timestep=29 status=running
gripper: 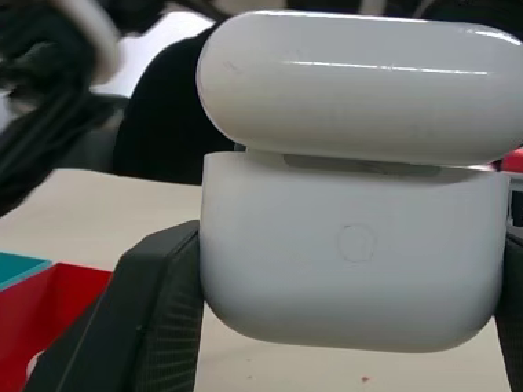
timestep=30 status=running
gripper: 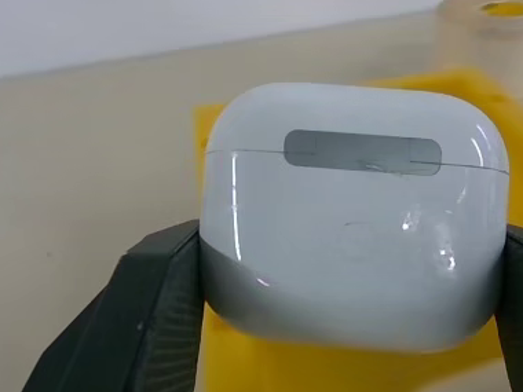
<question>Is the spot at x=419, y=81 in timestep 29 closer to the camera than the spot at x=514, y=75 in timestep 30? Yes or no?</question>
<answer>yes</answer>
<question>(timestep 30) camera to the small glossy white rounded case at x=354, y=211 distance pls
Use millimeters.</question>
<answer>87</answer>
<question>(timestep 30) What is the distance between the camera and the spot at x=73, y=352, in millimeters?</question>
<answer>66</answer>
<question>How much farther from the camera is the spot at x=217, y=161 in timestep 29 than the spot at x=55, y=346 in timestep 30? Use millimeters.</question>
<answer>23</answer>
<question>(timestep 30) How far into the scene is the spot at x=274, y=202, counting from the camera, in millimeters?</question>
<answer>90</answer>
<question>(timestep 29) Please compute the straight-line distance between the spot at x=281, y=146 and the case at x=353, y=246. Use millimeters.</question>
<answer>19</answer>
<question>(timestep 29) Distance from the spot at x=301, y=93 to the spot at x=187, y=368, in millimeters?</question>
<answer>44</answer>
